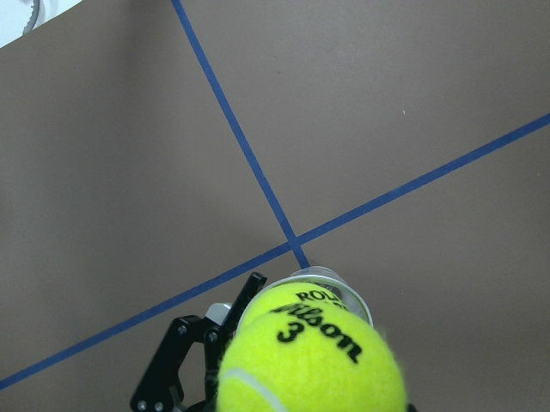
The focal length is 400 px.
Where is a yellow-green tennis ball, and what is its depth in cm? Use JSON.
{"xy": [304, 358], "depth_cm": 11.5}
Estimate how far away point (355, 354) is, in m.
0.119
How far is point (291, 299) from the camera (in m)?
0.174
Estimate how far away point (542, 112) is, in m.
0.418
